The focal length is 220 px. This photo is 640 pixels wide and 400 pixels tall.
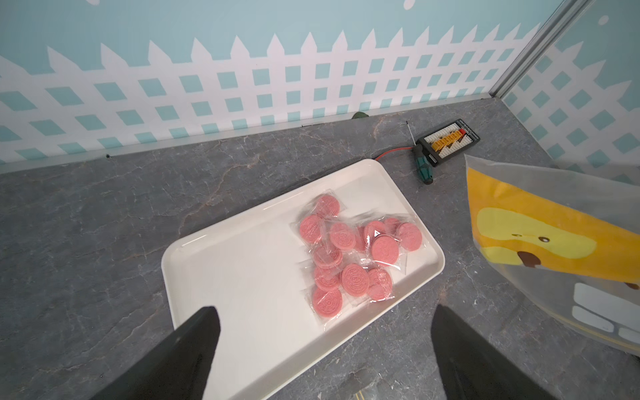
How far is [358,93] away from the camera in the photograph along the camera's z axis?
523 millimetres

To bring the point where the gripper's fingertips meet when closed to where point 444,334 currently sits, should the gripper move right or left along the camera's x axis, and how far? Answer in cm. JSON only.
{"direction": "right", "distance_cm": 4.7}

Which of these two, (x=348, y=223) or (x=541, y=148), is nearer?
(x=348, y=223)

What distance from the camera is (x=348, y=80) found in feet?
1.597

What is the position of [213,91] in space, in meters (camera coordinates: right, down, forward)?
(-0.201, -0.177, 0.411)

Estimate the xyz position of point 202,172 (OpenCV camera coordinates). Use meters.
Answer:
(-0.222, -0.037, 0.411)

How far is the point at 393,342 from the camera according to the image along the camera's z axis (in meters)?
0.322

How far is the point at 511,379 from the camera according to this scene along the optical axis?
2.37 inches

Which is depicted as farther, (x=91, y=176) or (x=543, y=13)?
(x=543, y=13)

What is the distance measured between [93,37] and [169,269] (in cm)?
31.2

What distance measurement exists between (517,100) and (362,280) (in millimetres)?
680

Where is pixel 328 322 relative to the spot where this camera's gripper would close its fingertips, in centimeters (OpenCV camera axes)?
(0.8, 12.1, 22.4)

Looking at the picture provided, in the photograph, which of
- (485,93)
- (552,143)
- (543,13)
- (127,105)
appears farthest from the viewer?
(485,93)

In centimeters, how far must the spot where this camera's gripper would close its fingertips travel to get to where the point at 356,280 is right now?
24.5

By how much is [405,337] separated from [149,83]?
0.547 meters

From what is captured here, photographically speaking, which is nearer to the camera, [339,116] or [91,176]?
[91,176]

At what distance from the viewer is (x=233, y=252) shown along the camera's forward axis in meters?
0.349

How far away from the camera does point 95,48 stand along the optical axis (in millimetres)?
309

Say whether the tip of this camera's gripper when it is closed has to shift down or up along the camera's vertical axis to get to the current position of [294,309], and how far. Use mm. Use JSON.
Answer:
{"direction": "down", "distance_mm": 105}

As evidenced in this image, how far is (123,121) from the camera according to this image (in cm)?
40.0

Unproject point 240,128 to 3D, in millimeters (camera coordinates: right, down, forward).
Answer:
(-183, -137, 495)

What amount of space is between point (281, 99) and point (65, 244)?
414 mm

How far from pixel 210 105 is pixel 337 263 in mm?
364

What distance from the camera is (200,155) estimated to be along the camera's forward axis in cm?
42.7

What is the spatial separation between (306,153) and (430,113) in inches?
13.41

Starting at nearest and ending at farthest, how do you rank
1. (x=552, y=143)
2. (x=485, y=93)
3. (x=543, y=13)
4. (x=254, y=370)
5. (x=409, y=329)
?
(x=254, y=370) → (x=409, y=329) → (x=543, y=13) → (x=552, y=143) → (x=485, y=93)

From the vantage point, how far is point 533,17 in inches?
19.72
